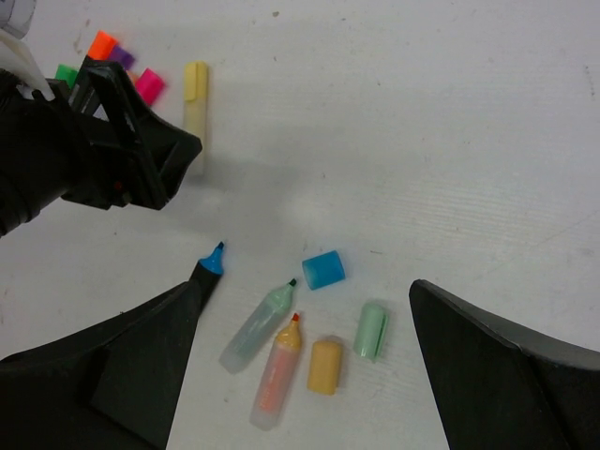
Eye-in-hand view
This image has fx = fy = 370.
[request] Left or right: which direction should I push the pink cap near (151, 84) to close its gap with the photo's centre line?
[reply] Right.
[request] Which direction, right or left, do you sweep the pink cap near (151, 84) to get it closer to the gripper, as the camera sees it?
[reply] Right.
